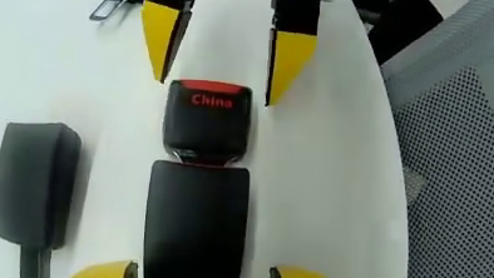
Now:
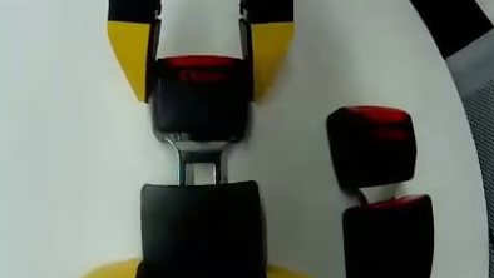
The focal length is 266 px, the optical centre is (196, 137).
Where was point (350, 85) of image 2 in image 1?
[220, 66]
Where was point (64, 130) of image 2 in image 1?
[1, 78]
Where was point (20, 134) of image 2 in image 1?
out of view
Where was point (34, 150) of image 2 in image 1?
out of view
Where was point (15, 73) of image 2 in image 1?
out of view
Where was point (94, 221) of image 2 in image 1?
out of view
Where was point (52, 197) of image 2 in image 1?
out of view
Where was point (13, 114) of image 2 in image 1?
out of view
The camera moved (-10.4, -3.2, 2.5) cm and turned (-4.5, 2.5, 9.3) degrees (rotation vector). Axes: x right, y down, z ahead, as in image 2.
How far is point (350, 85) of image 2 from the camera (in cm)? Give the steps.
In image 1: (220, 66)
Lens distortion: too large to triangulate
Depth by eye ≈ 15.5 cm
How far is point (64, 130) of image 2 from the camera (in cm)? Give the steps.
In image 1: (1, 78)
Lens distortion: too large to triangulate
Depth by eye ≈ 14.0 cm
